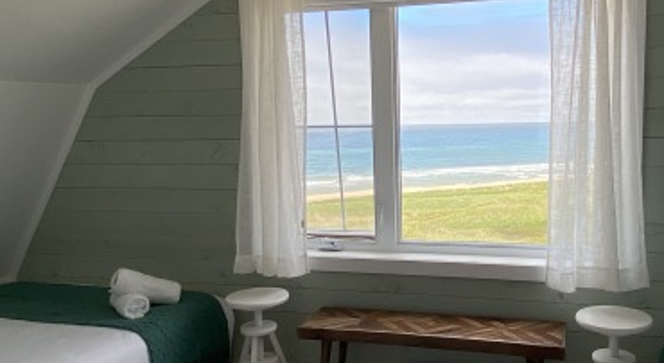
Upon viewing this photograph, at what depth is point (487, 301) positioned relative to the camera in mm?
2796

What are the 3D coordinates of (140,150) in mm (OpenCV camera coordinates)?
(-1001, -170, 3380)

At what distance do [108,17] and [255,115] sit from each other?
784mm

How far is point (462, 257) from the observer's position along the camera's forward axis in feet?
9.49

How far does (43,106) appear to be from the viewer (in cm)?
319

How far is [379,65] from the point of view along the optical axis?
2964 millimetres

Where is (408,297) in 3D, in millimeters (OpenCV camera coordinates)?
(374, 561, 2945)

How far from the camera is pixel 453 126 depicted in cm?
293

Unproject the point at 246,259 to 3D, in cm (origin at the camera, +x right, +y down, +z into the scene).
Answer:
(-40, 38, 304)

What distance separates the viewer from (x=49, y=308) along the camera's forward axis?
10.1ft

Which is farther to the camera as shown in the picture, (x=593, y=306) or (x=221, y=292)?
(x=221, y=292)

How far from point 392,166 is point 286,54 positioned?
0.74m

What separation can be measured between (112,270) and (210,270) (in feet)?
2.07

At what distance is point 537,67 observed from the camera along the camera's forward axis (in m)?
2.73

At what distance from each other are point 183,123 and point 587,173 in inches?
79.6

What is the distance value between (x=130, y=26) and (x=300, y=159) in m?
1.05

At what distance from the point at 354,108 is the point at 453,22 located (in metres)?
0.65

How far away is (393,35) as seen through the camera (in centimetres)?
294

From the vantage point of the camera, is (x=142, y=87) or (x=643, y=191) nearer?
(x=643, y=191)

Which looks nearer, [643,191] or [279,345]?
[643,191]

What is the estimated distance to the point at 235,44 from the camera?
312cm
